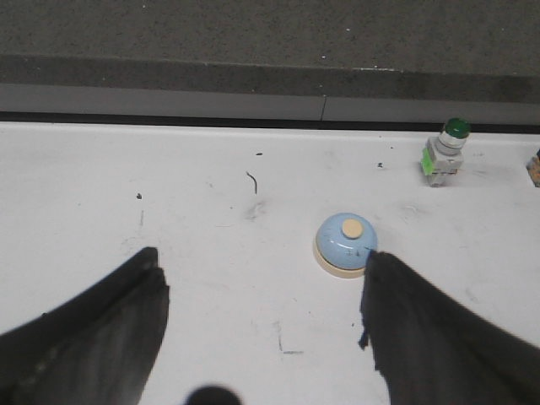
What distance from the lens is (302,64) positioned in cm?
45.4

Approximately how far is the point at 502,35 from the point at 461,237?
0.27 metres

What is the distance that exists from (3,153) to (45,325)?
48.3cm

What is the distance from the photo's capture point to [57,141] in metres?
0.49

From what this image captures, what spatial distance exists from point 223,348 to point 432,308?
29.7 cm

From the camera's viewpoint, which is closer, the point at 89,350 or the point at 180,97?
the point at 89,350

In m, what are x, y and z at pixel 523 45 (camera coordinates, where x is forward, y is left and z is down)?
(0.500, -0.304, -0.165)

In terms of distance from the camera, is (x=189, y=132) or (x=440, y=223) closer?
(x=440, y=223)

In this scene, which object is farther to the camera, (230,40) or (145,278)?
(230,40)

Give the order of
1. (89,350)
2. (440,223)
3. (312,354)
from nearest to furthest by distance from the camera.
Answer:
(89,350), (312,354), (440,223)

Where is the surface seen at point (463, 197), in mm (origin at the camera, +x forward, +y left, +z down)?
(470, -218, 15)

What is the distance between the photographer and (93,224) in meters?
0.42

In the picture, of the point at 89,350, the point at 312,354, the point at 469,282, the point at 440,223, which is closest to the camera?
the point at 89,350

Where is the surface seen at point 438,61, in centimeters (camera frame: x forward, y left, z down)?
(47.1, -18.9, -13.8)

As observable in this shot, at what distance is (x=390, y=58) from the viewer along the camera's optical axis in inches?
18.44

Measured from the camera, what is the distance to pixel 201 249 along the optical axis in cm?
41.0

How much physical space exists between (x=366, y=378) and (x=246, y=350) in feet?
0.33

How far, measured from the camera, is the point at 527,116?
0.53 m

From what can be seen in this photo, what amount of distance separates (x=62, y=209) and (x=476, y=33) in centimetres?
52.0

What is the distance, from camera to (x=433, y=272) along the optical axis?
0.41 metres

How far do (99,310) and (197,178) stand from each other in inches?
15.34

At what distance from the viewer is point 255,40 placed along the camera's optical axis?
47.9 centimetres

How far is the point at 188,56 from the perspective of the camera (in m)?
0.45
